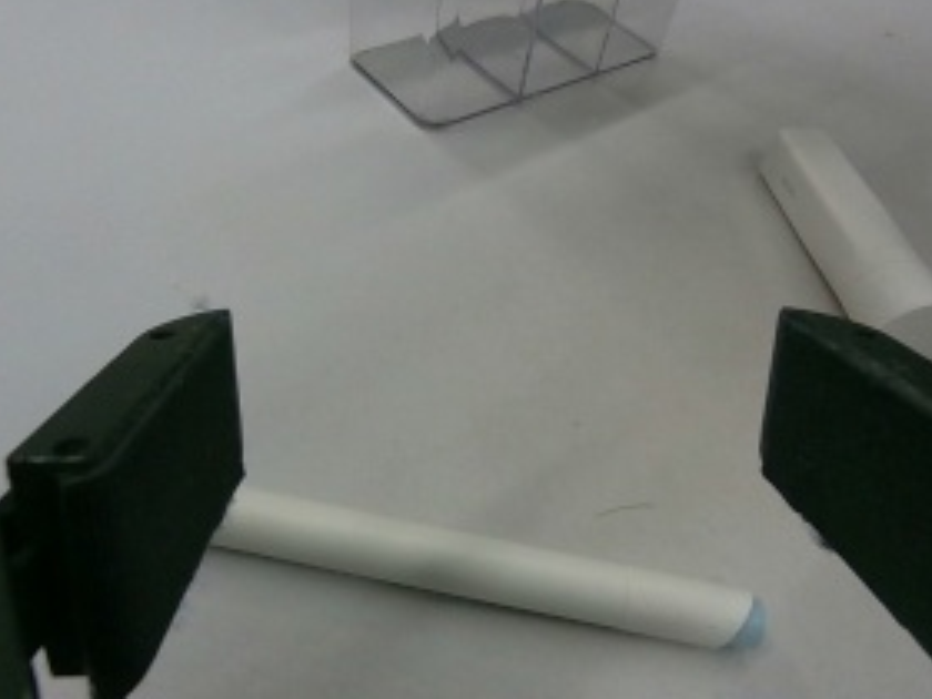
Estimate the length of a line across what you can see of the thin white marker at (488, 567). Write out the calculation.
Actual span ~ 1.2 cm
Edge pixels: (482, 600), (494, 542)
Apparent span = sqrt((494 - 482)**2 + (600 - 542)**2) = 59 px
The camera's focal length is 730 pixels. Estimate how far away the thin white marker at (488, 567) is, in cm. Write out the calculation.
Depth = focal length * actual span / apparent span = 730 * 1.2 / 59 = 14.8 cm
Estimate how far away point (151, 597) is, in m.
0.072
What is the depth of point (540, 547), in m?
0.161
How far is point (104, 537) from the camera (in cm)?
6.4
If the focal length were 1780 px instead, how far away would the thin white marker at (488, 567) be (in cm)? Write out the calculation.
Depth = focal length * actual span / apparent span = 1780 * 1.2 / 59 = 36.2 cm
